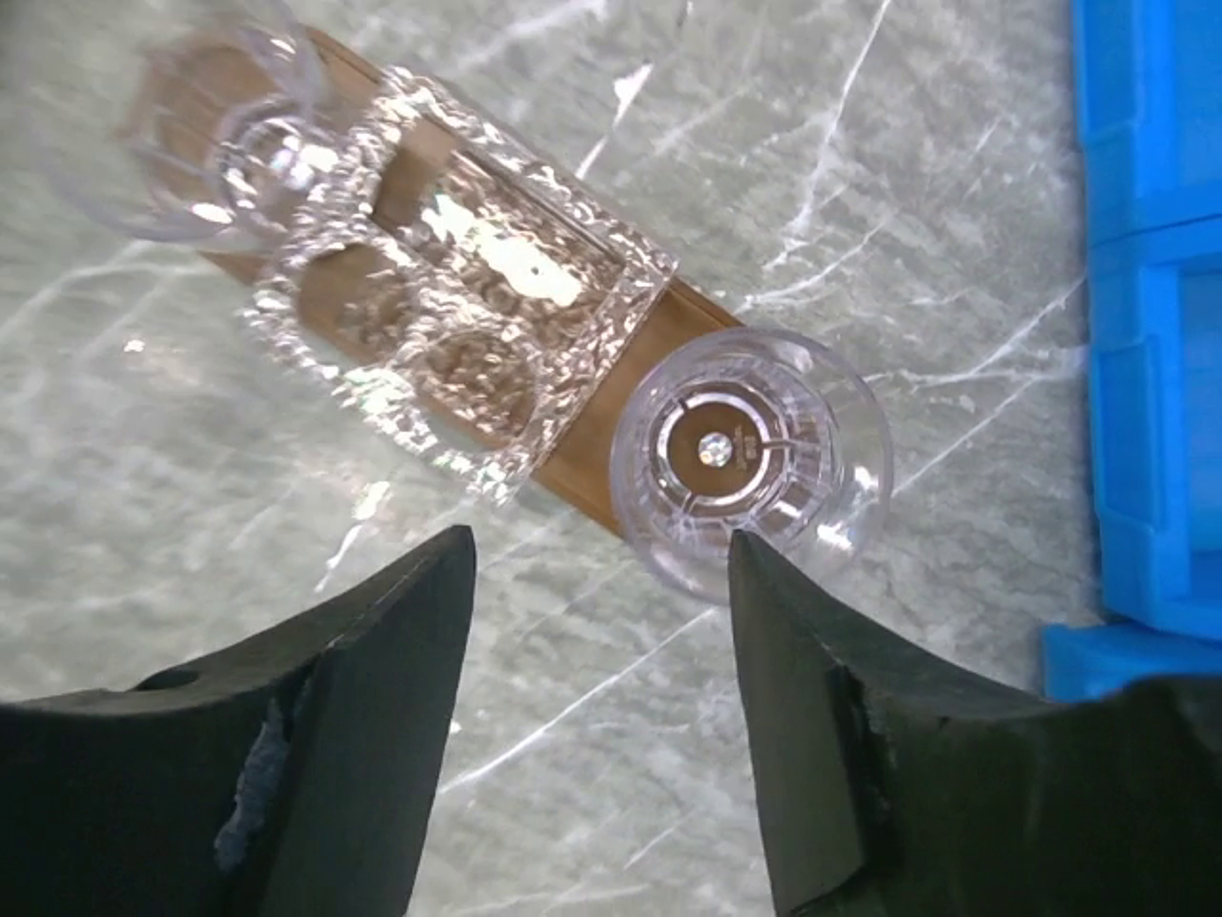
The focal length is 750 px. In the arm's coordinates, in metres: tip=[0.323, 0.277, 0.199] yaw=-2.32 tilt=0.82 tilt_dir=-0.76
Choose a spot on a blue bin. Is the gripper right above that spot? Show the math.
Blue bin: pixel (1156, 281)
Going straight down, the gripper lands at: (614, 476)
Gap right in the image ≈ 0.203 m
Gap up in the image ≈ 0.075 m
Image right, in the arm's axes = (cos(yaw), sin(yaw)) = (cos(-2.32), sin(-2.32)) = (-0.681, -0.732)
Image up, in the arm's axes = (-sin(yaw), cos(yaw)) = (0.732, -0.681)
Move = gap right × image right + gap up × image up = 0.203 × (-0.681, -0.732) + 0.075 × (0.732, -0.681) = (-0.083, -0.200) m
New position = tip + move = (0.323, 0.277) + (-0.083, -0.200) = (0.240, 0.077) m
Distance to move = √((-0.083)² + (-0.200)²) = 0.217 m
Lined up (within 0.02 m)? 0.217 ≥ 0.02, so no
